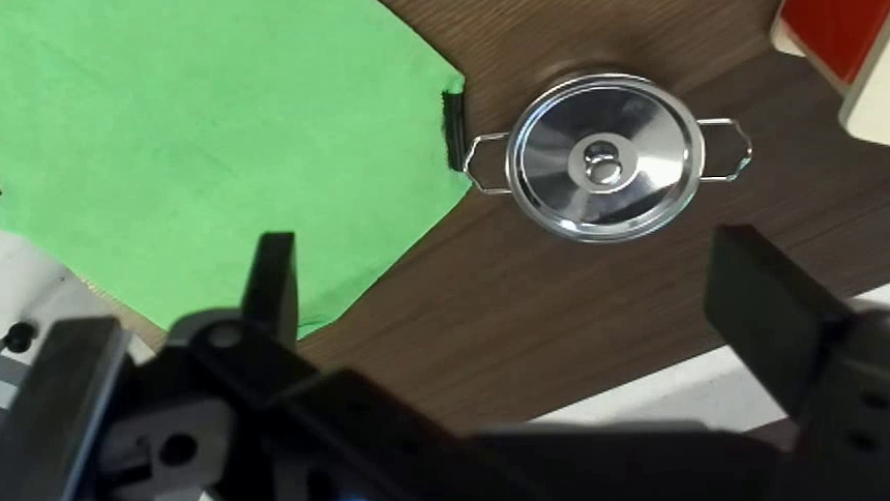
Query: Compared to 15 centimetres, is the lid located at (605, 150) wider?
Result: Nope
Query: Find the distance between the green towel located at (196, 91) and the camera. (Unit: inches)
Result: 18.2 inches
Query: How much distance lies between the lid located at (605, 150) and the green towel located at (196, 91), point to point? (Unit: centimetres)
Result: 24.2 centimetres
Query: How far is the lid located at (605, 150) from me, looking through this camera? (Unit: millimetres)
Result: 411 millimetres
